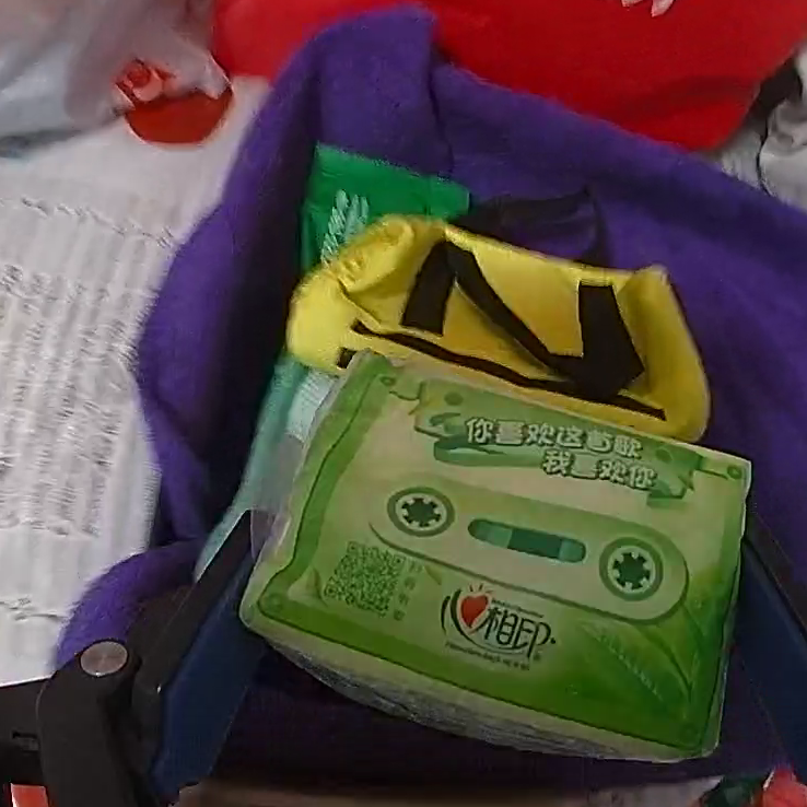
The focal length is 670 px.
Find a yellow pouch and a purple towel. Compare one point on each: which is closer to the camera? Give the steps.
Yellow pouch: pixel (502, 313), depth ≈ 18.1 cm
Purple towel: pixel (782, 293), depth ≈ 28.0 cm
Compare the depths: 18.1 < 28.0
Closer to the camera: yellow pouch
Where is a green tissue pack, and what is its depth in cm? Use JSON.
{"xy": [490, 565], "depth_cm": 9.2}
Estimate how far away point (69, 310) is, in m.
0.17
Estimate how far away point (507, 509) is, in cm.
9.8
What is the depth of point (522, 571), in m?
0.09
